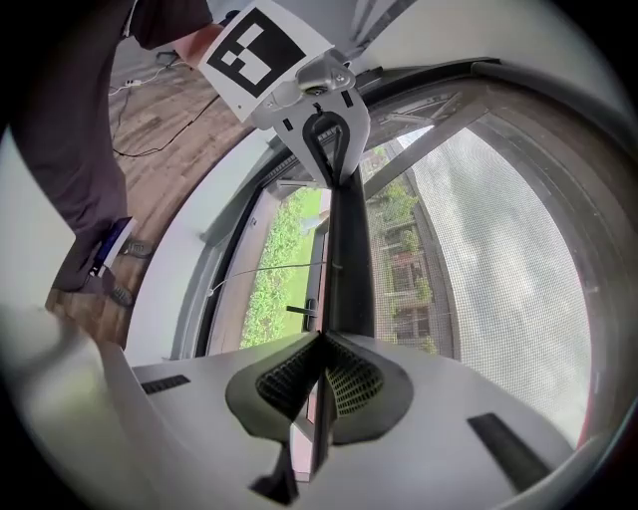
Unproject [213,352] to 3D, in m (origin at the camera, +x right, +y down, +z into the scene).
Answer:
(-0.252, 0.224, 0.280)

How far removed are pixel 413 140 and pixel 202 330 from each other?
28.82 inches

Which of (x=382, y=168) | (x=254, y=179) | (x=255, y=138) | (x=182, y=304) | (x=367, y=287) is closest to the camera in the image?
(x=367, y=287)

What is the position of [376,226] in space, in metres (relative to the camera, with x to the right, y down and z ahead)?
(0.166, -0.093, 0.422)

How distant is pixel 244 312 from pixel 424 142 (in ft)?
2.346

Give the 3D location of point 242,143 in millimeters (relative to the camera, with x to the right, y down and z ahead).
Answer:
(-915, -1361, 1420)

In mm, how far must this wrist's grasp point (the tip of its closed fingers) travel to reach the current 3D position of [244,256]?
398

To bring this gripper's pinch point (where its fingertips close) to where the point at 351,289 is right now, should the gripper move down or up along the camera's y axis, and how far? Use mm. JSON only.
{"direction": "up", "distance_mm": 28}

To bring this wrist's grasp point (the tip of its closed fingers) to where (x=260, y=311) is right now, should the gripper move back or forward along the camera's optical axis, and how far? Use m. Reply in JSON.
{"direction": "forward", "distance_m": 0.349}

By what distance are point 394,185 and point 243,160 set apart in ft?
5.524

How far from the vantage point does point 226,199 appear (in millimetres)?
1180

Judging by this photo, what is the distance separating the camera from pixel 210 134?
1.149 metres

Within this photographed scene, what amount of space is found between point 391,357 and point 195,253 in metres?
1.287

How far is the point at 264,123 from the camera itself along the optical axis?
117 mm

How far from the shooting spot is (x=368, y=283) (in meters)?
0.116

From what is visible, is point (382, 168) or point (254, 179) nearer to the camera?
point (382, 168)

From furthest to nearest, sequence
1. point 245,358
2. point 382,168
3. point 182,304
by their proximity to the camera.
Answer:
1. point 182,304
2. point 382,168
3. point 245,358

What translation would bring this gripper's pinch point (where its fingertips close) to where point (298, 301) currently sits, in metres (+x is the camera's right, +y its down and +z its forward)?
(-0.074, 0.113, 0.456)

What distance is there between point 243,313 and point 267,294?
0.337 ft

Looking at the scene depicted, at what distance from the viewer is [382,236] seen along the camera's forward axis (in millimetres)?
392

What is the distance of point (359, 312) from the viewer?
10.8 cm

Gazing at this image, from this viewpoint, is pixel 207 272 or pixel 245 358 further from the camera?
pixel 207 272

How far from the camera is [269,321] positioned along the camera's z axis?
46.6 centimetres

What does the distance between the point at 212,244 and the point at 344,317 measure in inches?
47.67

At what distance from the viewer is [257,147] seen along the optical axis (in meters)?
1.576

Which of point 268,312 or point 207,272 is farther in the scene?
point 207,272

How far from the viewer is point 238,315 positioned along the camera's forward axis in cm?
38.9
